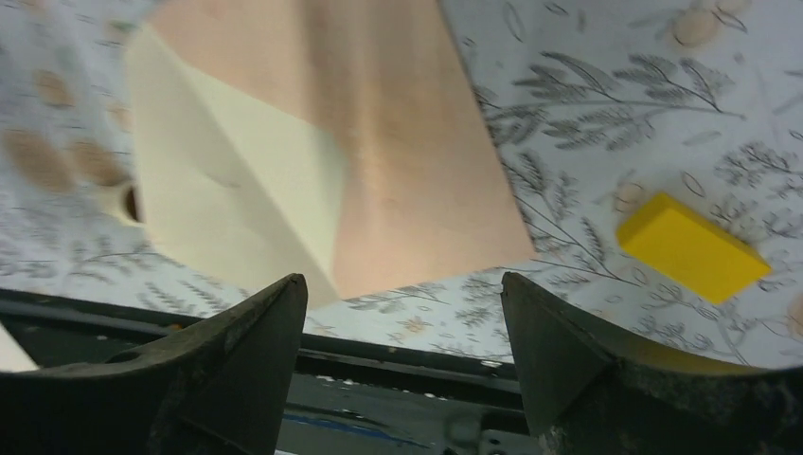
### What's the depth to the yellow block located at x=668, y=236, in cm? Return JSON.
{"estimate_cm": 15.7}

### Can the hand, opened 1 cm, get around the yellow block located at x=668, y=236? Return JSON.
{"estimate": false}

